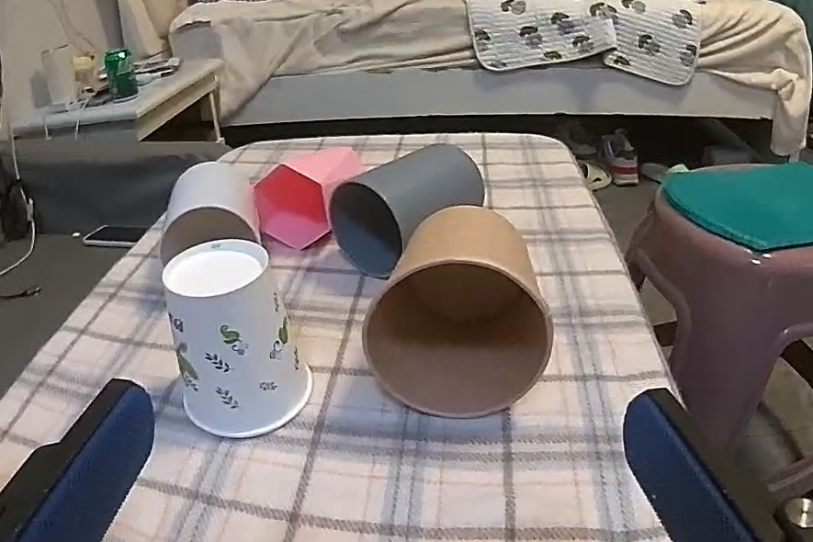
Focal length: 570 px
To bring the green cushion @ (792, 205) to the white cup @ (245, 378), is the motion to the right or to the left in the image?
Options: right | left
left
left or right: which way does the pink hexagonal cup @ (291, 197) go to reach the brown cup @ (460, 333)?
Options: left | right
right
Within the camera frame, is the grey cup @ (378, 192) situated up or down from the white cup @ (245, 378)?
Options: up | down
up
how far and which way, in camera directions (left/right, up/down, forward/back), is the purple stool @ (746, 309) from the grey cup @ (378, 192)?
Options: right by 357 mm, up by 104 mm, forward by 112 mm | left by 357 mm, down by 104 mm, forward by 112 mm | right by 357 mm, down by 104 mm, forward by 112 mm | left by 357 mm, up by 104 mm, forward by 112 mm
right by 357 mm, down by 104 mm, forward by 112 mm
